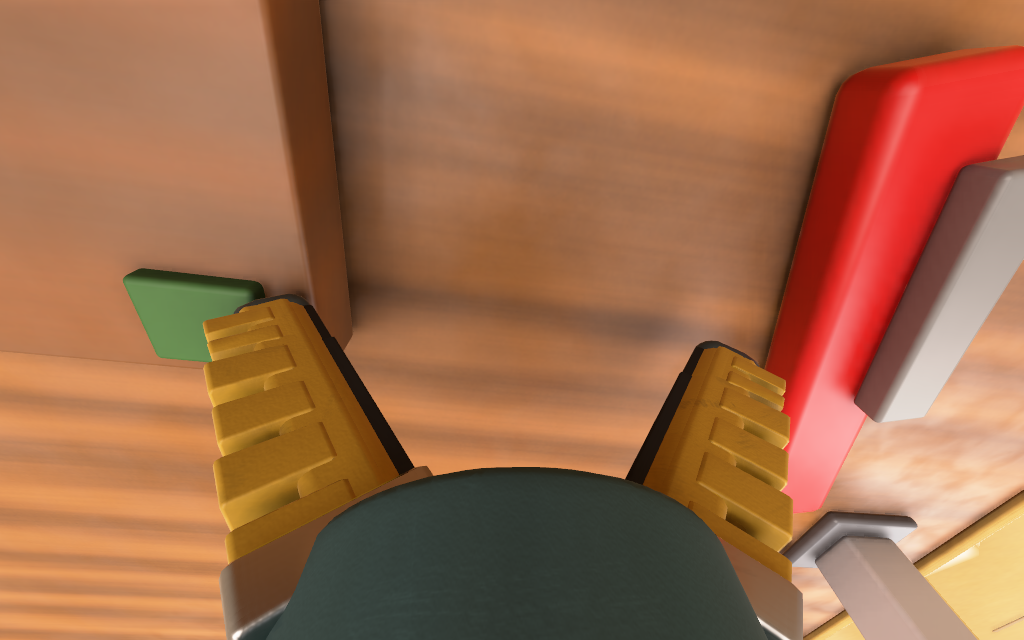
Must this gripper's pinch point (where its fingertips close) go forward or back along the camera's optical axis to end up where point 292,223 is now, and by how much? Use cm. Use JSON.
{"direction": "back", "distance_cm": 2.2}

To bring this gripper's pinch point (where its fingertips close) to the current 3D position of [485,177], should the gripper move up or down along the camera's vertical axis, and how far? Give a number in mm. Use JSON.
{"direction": "up", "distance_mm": 59}

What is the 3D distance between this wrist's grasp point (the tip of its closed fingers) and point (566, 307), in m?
0.042

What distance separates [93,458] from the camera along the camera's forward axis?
0.621ft

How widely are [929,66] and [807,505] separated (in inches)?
7.44

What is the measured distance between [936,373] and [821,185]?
0.246 feet

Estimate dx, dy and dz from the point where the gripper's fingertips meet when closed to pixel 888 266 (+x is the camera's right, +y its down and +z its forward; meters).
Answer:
(0.118, -0.029, -0.003)

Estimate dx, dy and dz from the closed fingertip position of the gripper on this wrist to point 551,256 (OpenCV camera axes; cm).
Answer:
(1.6, -3.6, 1.8)

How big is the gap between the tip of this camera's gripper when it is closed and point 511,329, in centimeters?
3.6

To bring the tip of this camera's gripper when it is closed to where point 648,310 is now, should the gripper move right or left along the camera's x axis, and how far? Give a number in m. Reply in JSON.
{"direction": "right", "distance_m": 0.057}

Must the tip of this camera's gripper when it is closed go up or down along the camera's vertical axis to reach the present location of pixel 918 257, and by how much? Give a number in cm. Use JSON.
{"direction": "up", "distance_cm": 3.1}

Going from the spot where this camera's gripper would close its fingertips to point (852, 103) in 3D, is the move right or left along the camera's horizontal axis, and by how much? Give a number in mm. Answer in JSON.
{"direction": "right", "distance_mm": 96}

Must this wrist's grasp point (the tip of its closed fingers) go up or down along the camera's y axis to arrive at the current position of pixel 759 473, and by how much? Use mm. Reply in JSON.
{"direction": "down", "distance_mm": 18}

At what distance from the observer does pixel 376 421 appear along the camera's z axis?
0.072 meters

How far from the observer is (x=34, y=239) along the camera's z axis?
0.316ft

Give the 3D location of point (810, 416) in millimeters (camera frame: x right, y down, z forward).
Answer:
(122, 39, 150)

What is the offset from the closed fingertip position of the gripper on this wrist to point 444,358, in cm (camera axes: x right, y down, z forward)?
(-2.8, 0.4, 4.2)

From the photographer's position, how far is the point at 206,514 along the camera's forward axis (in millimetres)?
219

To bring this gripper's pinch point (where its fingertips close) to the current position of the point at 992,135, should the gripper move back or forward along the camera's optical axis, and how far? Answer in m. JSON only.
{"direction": "back", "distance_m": 0.023}

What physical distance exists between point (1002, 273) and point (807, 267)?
0.043 m
